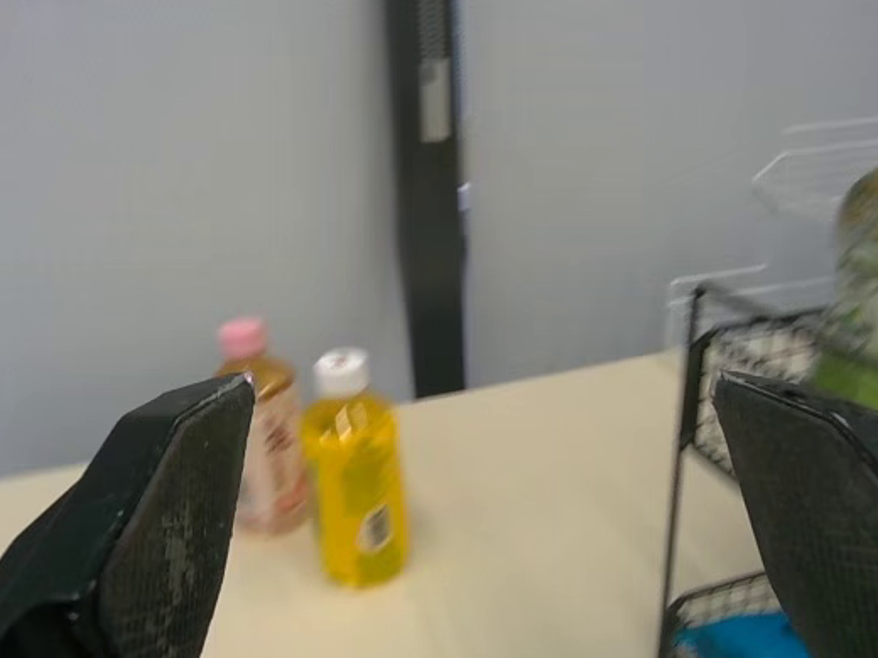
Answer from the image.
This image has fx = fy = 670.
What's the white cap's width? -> In reality, the white cap is 3.3 centimeters wide.
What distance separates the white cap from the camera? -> Along the camera's viewing axis, the white cap is 39.9 centimeters out.
